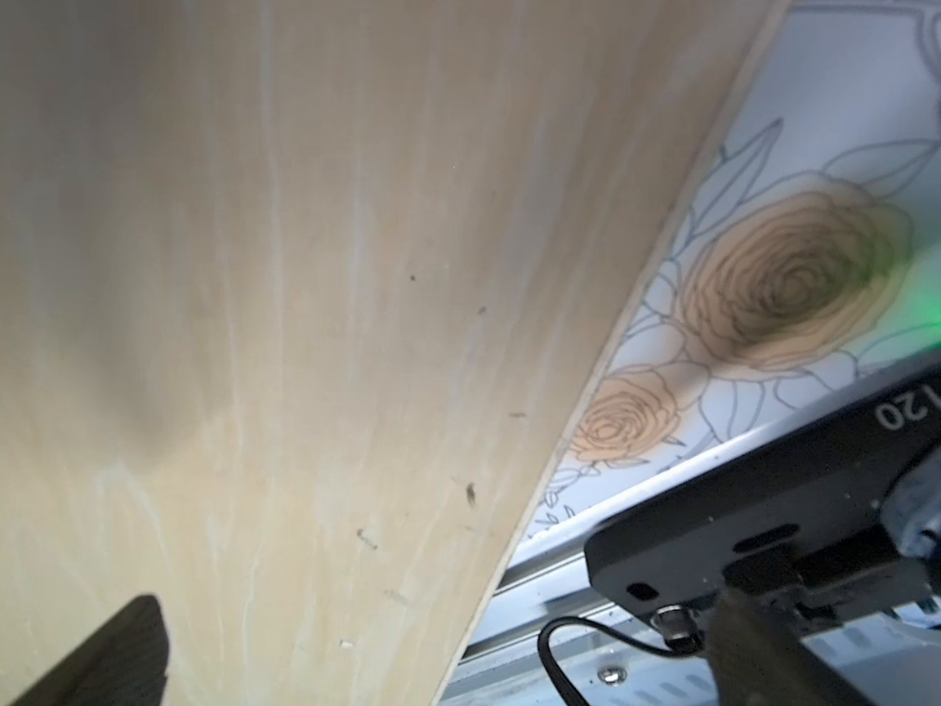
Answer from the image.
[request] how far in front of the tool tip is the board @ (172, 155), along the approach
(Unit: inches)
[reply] Roughly 0.7 inches.
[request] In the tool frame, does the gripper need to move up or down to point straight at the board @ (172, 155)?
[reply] Up.
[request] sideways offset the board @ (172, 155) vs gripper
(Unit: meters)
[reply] 0.038 meters left.
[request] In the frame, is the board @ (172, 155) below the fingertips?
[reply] No.
